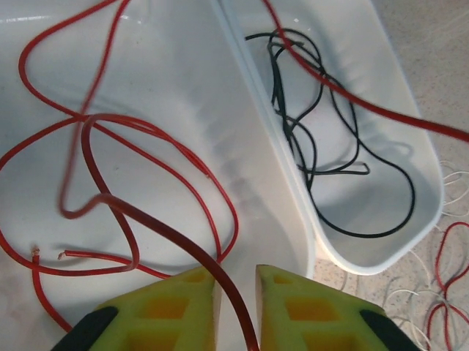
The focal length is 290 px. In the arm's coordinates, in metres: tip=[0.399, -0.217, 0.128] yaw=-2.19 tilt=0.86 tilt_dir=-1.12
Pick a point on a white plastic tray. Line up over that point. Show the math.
White plastic tray: pixel (176, 76)
Going straight down, the gripper lands at: (159, 264)
Gap right in the image ≈ 0.002 m
Gap up in the image ≈ 0.137 m
Image right, in the arm's axes = (cos(yaw), sin(yaw)) = (cos(-2.19), sin(-2.19)) = (-0.580, -0.814)
Image up, in the arm's axes = (-sin(yaw), cos(yaw)) = (0.814, -0.580)
Move = gap right × image right + gap up × image up = 0.002 × (-0.580, -0.814) + 0.137 × (0.814, -0.580) = (0.110, -0.081) m
Goal = tip + move = (0.399, -0.217) + (0.110, -0.081) = (0.509, -0.298) m
Distance to move = √(0.110² + (-0.081)²) = 0.137 m
Lined up before the move (within 0.02 m)? 0.137 ≥ 0.02, so no
